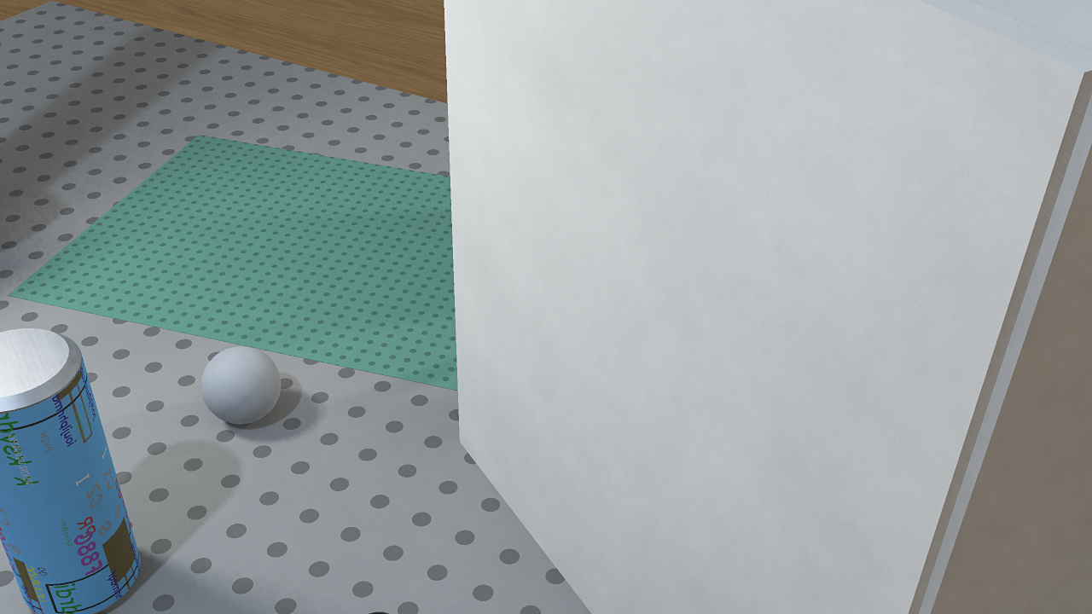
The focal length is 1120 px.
Prompt: Tell me the depth offset from the can seen at [59, 481] to the ball seen at [241, 385].
Response: 5.2 inches.

Prompt: How far back from the lens is the point at [292, 57]?
Response: 129.5 inches.

Prompt: Tell me the distance from the camera to the point at [73, 388].
Response: 17.9 inches.

